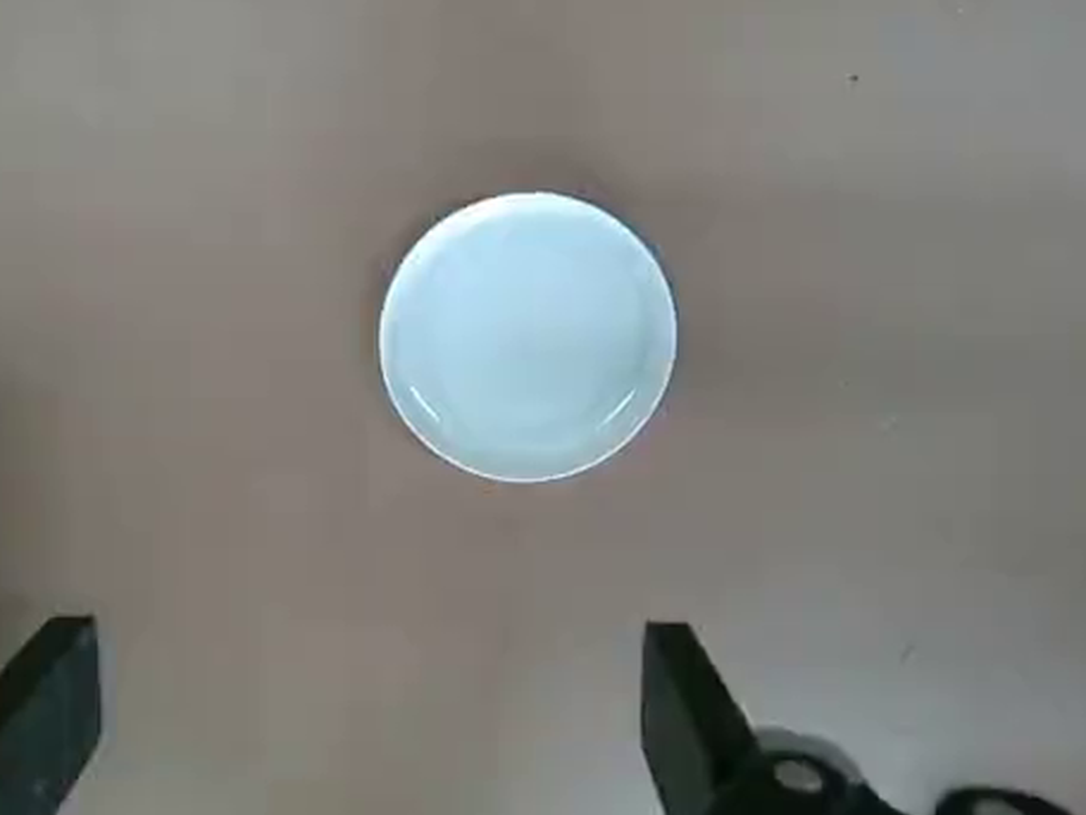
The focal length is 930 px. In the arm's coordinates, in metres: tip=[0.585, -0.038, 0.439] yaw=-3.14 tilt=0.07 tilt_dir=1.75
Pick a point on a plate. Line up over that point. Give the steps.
Plate: pixel (529, 308)
Spot straight below the gripper: (414, 278)
Offset right in the picture ≈ 0.073 m
Offset up in the picture ≈ -0.021 m
Picture right, in the arm's axes = (cos(yaw), sin(yaw)) = (cos(-3.14), sin(-3.14)) = (-1.000, -0.002)
Picture up, in the arm's axes = (-sin(yaw), cos(yaw)) = (0.002, -1.000)
Move = offset right × picture right + offset up × picture up = 0.073 × (-1.000, -0.002) + (-0.021) × (0.002, -1.000) = (-0.073, 0.021) m
New position = tip + move = (0.585, -0.038) + (-0.073, 0.021) = (0.512, -0.017) m
Distance to move = √((-0.073)² + 0.021²) = 0.076 m
Lined up before moving (within 0.02 m)? 0.076 ≥ 0.02, so no
